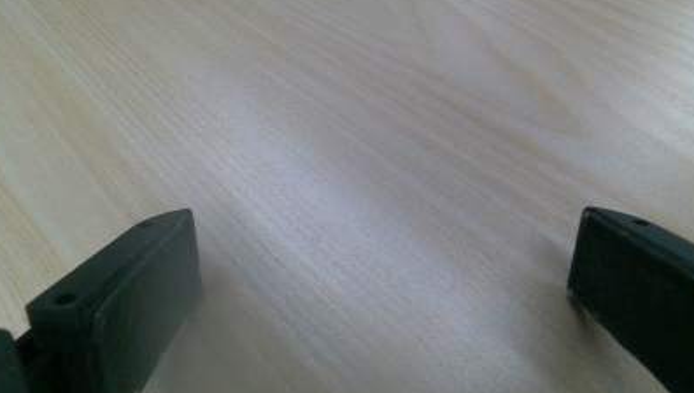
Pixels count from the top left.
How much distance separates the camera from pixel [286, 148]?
The estimated depth of pixel [286, 148] from the camera is 11.7 centimetres.
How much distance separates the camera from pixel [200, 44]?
The estimated depth of pixel [200, 44] from the camera is 13.8 centimetres.
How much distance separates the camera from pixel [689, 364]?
The estimated depth of pixel [689, 364] from the camera is 6.0 centimetres.
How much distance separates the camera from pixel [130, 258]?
The estimated depth of pixel [130, 258] from the camera is 6.4 centimetres.
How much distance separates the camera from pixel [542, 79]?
The estimated depth of pixel [542, 79] from the camera is 12.7 centimetres.
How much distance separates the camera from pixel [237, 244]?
The estimated depth of pixel [237, 244] from the camera is 10.3 centimetres.
